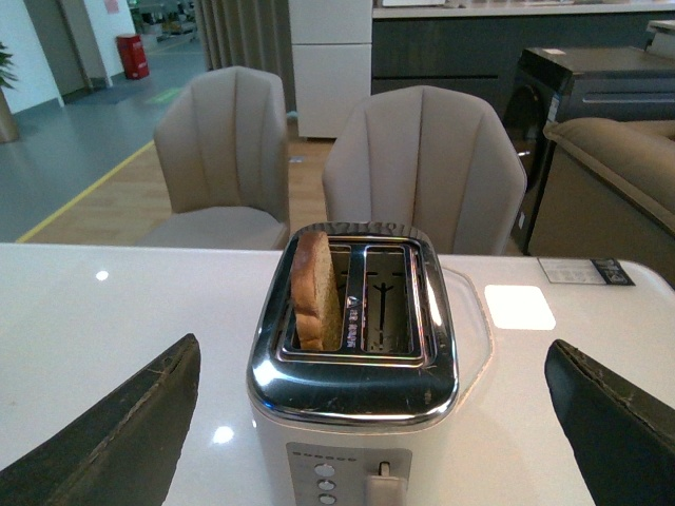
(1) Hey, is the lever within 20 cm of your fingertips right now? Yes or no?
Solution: No
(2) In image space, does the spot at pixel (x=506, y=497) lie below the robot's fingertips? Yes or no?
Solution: Yes
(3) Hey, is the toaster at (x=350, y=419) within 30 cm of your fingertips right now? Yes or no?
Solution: Yes
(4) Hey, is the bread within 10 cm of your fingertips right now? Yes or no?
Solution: No
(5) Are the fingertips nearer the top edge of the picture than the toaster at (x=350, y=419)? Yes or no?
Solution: Yes
